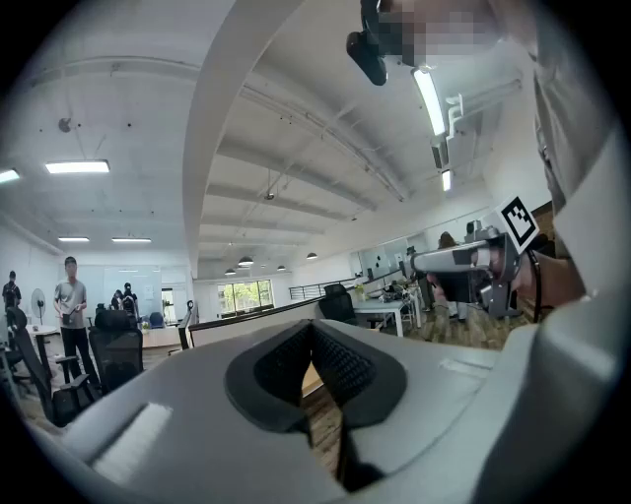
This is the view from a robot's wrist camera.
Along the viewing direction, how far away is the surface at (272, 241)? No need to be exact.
About 6.9 m
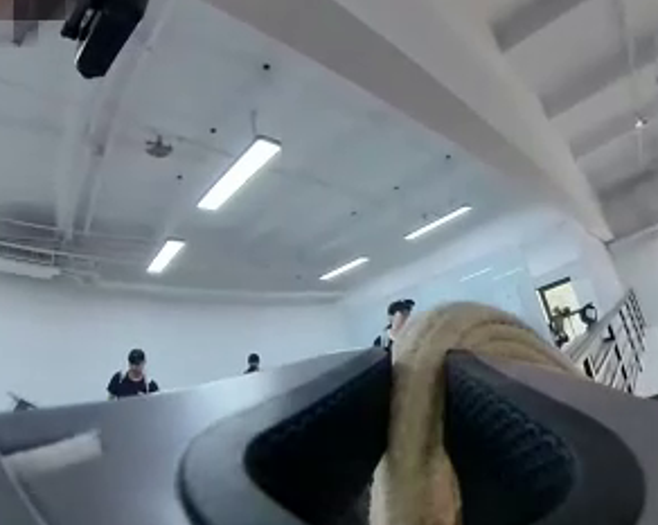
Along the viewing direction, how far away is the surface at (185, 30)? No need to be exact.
About 2.3 m
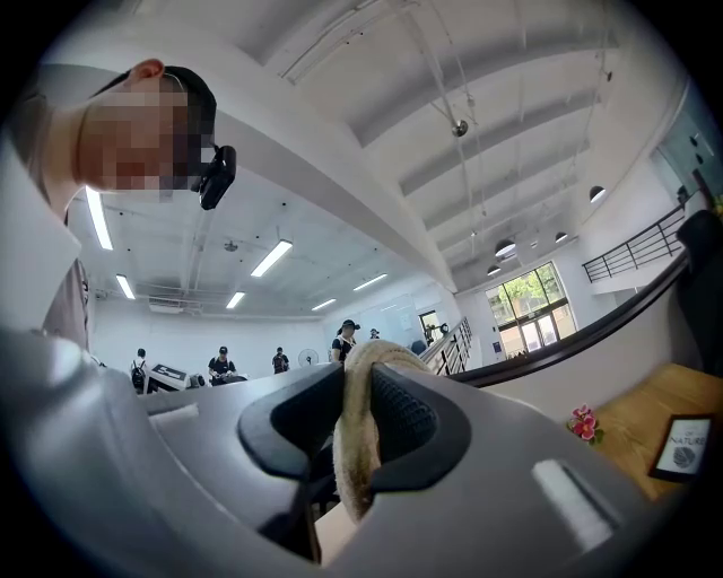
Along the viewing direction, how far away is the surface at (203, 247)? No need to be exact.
About 2.6 m
